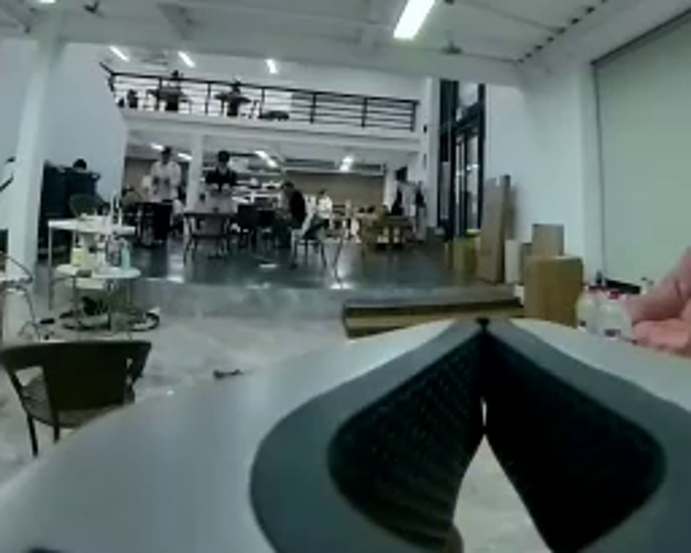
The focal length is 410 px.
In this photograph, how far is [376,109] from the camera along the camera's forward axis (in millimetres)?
5191

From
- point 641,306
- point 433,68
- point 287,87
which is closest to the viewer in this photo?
point 641,306

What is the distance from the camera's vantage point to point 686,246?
2.275m

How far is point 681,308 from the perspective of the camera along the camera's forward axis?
2017mm

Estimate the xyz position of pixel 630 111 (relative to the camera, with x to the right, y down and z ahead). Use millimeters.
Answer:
(2310, -1232, 2599)

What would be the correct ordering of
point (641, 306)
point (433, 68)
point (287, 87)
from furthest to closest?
point (287, 87) > point (433, 68) > point (641, 306)

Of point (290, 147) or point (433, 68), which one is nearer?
point (433, 68)

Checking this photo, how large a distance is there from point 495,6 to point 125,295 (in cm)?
433.5

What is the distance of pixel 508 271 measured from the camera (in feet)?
14.814

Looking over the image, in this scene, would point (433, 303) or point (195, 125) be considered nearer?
point (433, 303)

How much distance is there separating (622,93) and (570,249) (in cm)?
154.2

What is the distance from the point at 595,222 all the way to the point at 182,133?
200.42 inches

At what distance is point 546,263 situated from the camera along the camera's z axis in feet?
10.660

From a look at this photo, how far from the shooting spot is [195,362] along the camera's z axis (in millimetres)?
3103

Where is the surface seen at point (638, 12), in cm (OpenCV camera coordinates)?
(206.1, -180.4, 196.7)

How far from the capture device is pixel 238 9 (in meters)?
3.205

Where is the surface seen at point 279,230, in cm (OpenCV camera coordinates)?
(-89.5, -59.3, 575.0)

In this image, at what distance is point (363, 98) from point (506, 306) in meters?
3.246

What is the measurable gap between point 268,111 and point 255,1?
2.107m

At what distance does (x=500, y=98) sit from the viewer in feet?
14.707

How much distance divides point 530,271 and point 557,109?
1.634 m

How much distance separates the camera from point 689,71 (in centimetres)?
191.6

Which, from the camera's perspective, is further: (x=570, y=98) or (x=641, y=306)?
(x=570, y=98)
